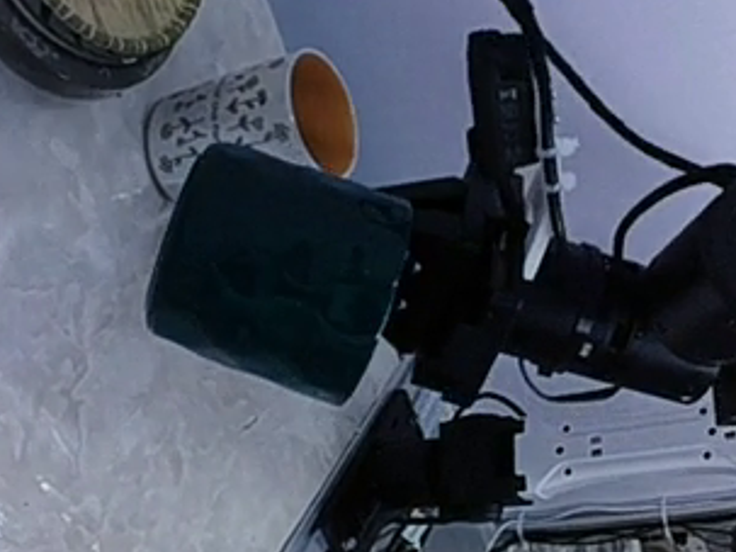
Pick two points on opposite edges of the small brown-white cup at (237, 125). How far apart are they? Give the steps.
Physical size ≈ 14.1 cm
Endpoints: (146, 139), (353, 109)
Apparent size = sqrt((353 - 146)^2 + (139 - 109)^2) = 209 px
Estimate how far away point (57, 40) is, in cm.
47.9
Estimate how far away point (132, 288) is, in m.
0.53
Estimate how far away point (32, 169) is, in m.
0.48
